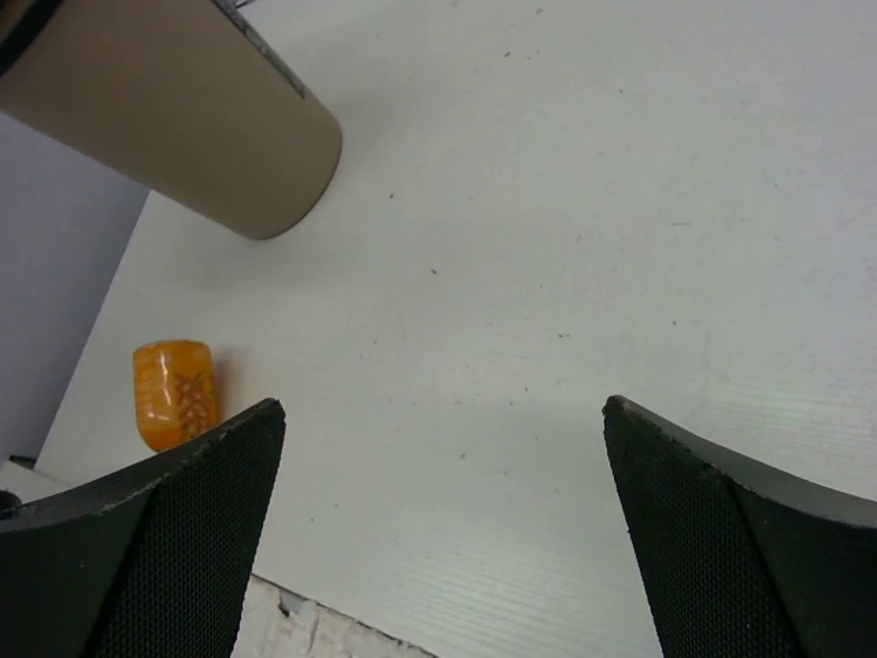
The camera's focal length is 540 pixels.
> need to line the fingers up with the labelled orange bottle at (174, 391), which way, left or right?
left
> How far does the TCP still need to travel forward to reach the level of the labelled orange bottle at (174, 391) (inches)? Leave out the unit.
6.5
